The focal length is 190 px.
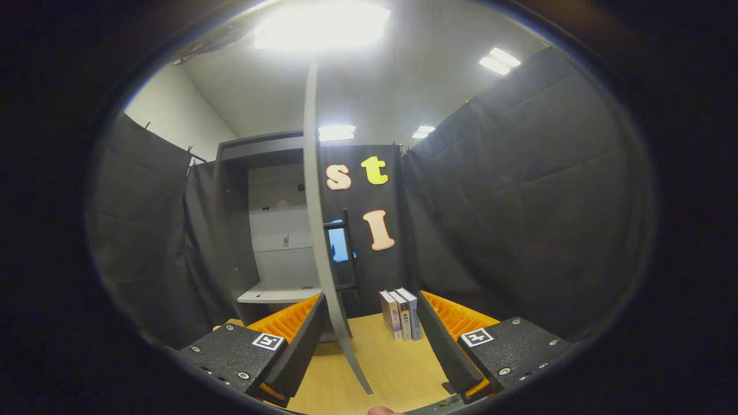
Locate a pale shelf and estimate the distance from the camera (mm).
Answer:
(277, 295), 568 mm

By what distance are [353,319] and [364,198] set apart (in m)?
0.908

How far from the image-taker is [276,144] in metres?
0.541

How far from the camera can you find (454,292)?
38.29 inches

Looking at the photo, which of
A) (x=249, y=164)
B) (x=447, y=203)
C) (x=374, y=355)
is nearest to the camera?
(x=374, y=355)

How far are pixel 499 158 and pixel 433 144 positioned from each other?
0.498 metres

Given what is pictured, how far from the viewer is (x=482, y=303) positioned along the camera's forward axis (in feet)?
2.589

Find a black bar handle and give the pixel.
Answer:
[346, 248]

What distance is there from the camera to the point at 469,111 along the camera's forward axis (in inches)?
28.28

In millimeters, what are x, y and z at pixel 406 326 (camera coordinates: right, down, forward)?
(116, 459, 560)

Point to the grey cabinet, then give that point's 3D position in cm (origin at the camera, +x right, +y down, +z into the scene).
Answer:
(230, 173), at (-56.4, -18.9, 57.2)

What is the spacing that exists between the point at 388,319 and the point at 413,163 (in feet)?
3.800

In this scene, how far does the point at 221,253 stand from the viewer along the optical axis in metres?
0.452

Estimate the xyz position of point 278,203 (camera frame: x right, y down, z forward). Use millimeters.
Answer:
(-441, -60, 798)

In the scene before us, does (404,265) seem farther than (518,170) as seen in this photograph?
Yes

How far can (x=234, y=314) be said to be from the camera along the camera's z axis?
0.740 m

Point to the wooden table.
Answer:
[398, 369]

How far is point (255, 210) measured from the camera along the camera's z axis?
0.761 m

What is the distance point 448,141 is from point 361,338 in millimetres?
1191

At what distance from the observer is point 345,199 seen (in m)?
1.315

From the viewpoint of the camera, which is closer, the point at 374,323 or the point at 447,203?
the point at 374,323
